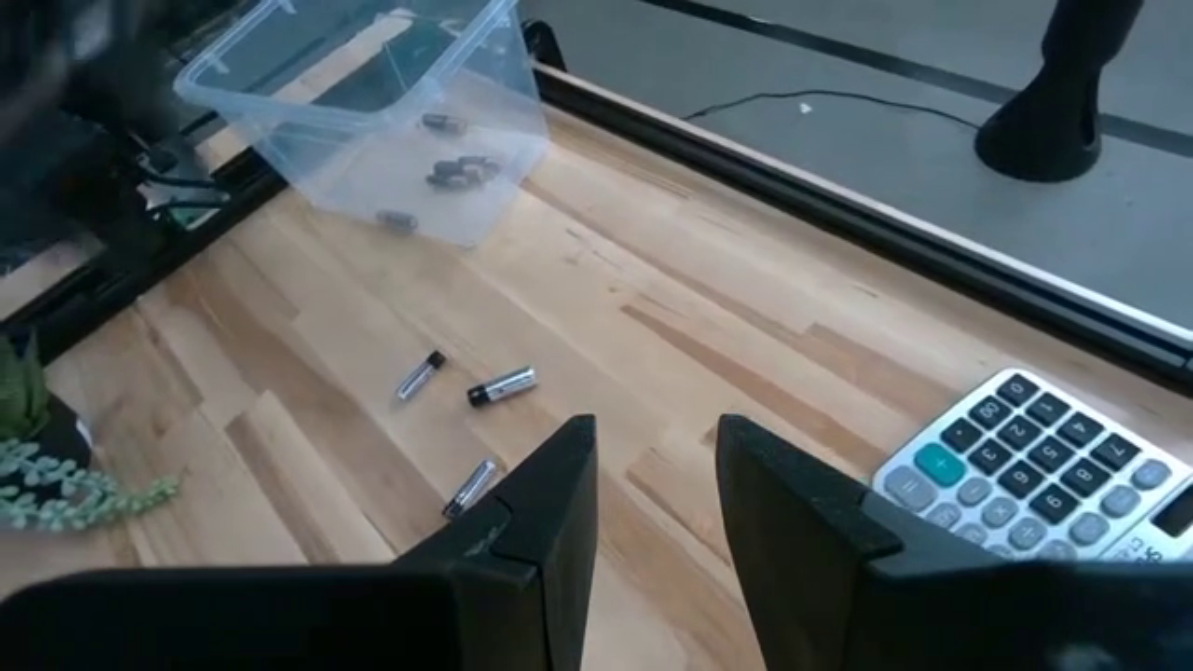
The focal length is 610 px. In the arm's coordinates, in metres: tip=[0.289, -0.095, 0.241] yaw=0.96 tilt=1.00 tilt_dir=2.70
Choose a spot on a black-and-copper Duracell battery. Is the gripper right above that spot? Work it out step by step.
Black-and-copper Duracell battery: at (519, 381)
Where the gripper would land: (748, 650)
Gap right in the image ~ -0.133 m
Gap up in the image ~ 0.169 m
Image right, in the arm's axes = (cos(yaw), sin(yaw)) = (cos(0.96), sin(0.96)) = (0.574, 0.819)
Image up, in the arm's axes = (-sin(yaw), cos(yaw)) = (-0.819, 0.574)
Move = gap right * image right + gap up * image up = -0.133 * (0.574, 0.819) + 0.169 * (-0.819, 0.574) = (-0.215, -0.012) m
Goal = tip + move = (0.289, -0.095) + (-0.215, -0.012) = (0.074, -0.107) m
Distance to move = sqrt((-0.215)**2 + (-0.012)**2) = 0.215 m
Lined up (within 0.02 m)? 0.215 >= 0.02, so no
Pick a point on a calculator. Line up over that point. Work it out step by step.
Calculator: at (1026, 472)
Where the gripper would land: (748, 650)
Gap right in the image ~ 0.150 m
Gap up in the image ~ 0.074 m
Image right, in the arm's axes = (cos(yaw), sin(yaw)) = (cos(0.96), sin(0.96)) = (0.574, 0.819)
Image up, in the arm's axes = (-sin(yaw), cos(yaw)) = (-0.819, 0.574)
Move = gap right * image right + gap up * image up = 0.150 * (0.574, 0.819) + 0.074 * (-0.819, 0.574) = (0.025, 0.165) m
Goal = tip + move = (0.289, -0.095) + (0.025, 0.165) = (0.314, 0.070) m
Distance to move = sqrt(0.025**2 + 0.165**2) = 0.167 m
Lined up already (within 0.02 m)? 0.167 >= 0.02, so no
